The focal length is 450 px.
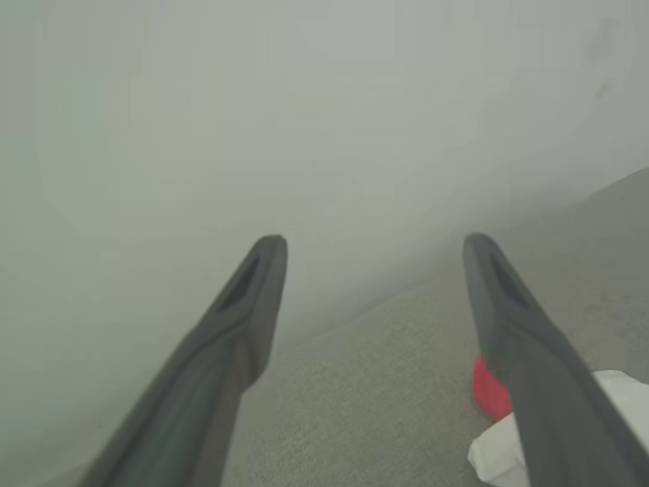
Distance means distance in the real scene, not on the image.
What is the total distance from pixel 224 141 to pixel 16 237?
19.3 centimetres

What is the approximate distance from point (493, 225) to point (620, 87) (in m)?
0.29

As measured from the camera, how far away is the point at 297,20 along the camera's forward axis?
40.8 cm

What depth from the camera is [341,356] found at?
0.40 metres

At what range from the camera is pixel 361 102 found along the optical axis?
47.4 cm

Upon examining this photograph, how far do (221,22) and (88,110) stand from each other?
0.432ft

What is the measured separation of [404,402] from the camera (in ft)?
1.12

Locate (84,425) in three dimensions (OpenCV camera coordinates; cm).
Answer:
(-27.0, 20.6, 55.5)

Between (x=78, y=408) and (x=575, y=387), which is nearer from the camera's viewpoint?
(x=575, y=387)

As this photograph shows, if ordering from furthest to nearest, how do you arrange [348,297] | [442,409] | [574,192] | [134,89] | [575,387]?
[574,192]
[348,297]
[134,89]
[442,409]
[575,387]

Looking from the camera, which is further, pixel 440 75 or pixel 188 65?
pixel 440 75

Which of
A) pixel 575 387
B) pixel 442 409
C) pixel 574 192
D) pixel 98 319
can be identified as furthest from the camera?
pixel 574 192

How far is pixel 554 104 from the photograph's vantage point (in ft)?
1.92

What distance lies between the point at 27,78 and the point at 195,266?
0.23 m

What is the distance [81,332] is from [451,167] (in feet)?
1.51

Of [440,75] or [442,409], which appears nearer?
[442,409]

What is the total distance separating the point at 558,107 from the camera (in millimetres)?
590

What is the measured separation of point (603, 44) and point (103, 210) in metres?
0.66

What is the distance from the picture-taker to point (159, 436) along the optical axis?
0.218 ft

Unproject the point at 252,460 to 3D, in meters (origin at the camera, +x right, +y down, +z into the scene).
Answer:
(-0.050, 0.153, 0.334)

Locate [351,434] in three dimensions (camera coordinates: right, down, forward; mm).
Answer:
(21, 138, 330)

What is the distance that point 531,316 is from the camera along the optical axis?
7.6 cm

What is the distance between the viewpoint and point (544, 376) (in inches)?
2.62
